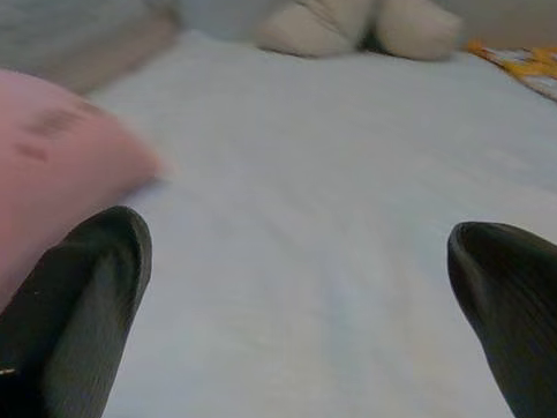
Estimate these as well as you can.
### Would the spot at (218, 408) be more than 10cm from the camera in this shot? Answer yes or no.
Yes

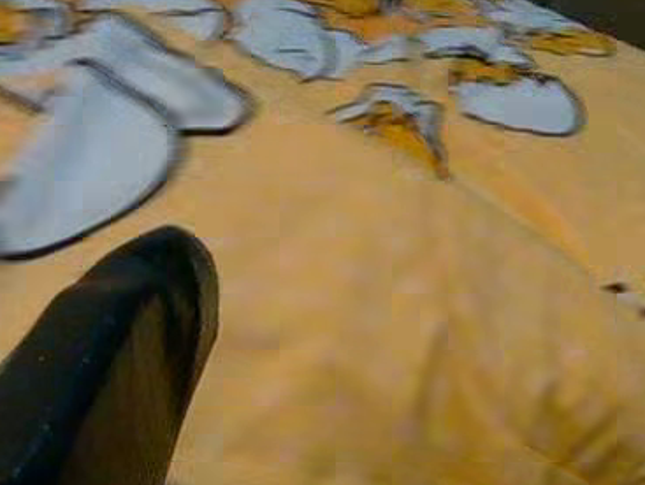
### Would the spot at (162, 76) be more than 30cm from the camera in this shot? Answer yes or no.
Yes

